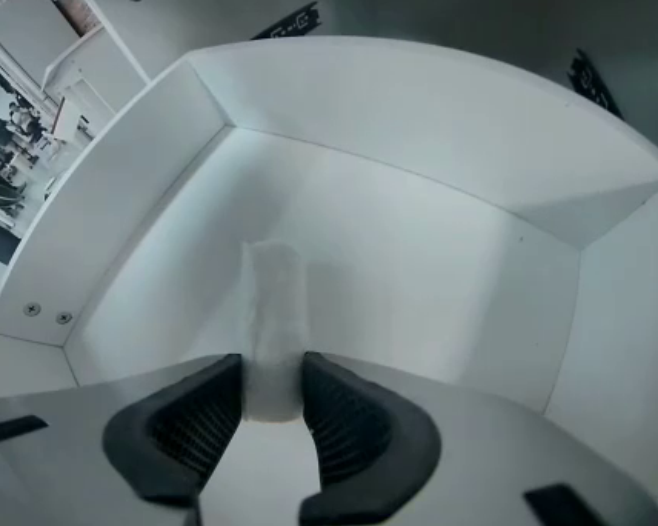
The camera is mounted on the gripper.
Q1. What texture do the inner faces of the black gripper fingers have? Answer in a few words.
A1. ribbed, grid-like texture

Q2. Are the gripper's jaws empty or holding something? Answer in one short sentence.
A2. The jaws are holding a whitish object.

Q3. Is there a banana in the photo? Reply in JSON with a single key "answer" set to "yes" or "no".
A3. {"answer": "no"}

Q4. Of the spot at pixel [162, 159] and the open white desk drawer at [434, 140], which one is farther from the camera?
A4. spot at pixel [162, 159]

